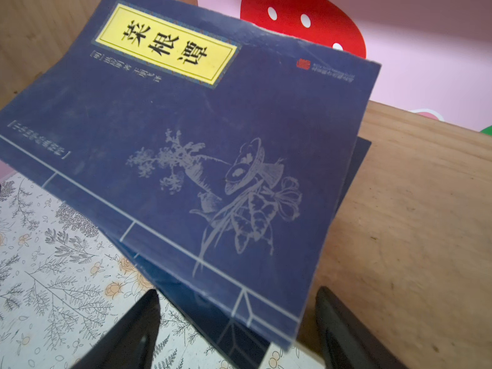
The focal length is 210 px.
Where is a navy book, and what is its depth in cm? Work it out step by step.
Position in the image: (188, 126)
Opposite edges: (10, 102), (336, 206)
Size in pixels = √((336 - 10)² + (206 - 102)²) = 342 px
Actual size ≈ 17.4 cm
Depth = focal length · actual size / size in pixels = 210 · 17.4 / 342 = 10.7 cm
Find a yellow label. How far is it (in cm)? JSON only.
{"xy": [148, 38], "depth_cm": 13.2}
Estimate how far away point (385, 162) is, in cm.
15.2
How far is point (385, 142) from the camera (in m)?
0.164
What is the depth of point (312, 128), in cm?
10.8
